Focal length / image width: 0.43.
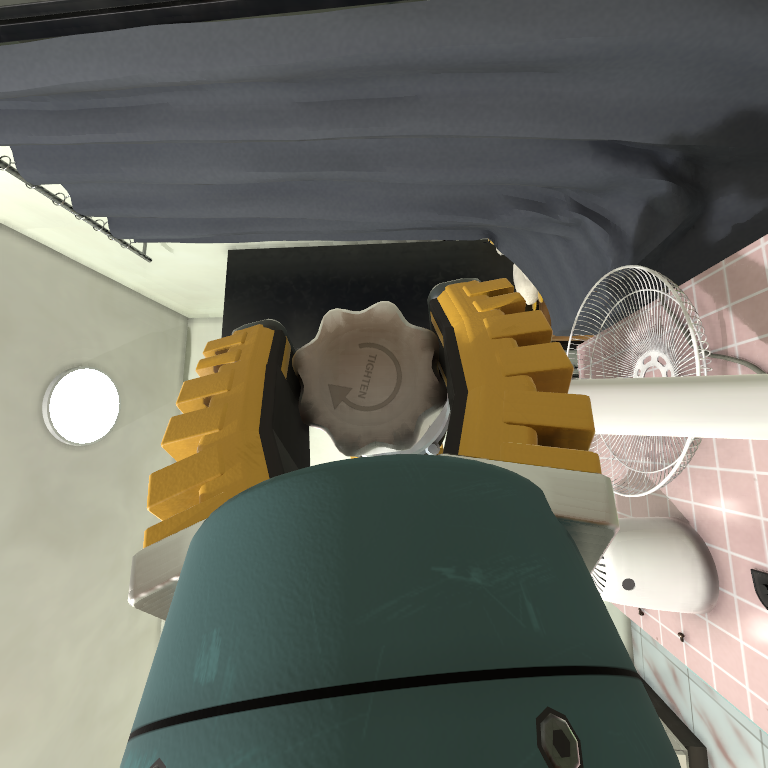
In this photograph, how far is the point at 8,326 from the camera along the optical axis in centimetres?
124.3

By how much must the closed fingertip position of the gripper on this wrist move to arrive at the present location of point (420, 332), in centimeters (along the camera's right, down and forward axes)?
(1.8, -0.7, -0.8)

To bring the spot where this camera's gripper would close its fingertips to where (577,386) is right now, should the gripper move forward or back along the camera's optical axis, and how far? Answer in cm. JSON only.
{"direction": "forward", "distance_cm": 14.0}

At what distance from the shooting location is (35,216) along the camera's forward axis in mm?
1184

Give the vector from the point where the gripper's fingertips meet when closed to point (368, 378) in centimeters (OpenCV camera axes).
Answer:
(0.1, 0.7, -0.7)

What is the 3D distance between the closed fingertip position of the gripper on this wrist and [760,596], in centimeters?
53.5

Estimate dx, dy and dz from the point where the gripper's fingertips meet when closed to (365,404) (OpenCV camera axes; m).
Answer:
(0.000, 0.015, -0.008)

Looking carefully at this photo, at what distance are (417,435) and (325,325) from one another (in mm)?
45

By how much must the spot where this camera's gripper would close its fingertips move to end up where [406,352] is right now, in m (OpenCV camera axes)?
(0.013, -0.001, -0.007)

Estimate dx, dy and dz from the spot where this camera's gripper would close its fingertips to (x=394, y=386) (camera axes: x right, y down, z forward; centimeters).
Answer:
(0.9, 1.0, -0.8)

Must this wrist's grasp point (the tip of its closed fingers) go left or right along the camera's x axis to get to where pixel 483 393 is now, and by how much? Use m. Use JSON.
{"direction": "right", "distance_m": 0.027}

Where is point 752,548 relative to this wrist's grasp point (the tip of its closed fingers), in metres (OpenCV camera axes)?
(0.410, 0.189, 0.269)

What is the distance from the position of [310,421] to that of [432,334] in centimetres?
4.7

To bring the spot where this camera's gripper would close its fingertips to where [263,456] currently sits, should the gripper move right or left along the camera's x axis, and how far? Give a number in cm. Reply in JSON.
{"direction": "left", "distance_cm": 2.0}

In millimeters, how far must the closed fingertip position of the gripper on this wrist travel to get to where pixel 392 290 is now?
1223

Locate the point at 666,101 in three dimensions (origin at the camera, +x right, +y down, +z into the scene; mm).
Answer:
(488, -488, 609)

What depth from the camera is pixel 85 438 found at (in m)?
1.50

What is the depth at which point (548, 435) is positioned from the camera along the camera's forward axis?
0.219 feet

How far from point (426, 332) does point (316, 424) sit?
45 millimetres

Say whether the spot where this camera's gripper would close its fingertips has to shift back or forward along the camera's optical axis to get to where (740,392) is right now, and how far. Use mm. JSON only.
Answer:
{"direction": "forward", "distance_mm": 126}
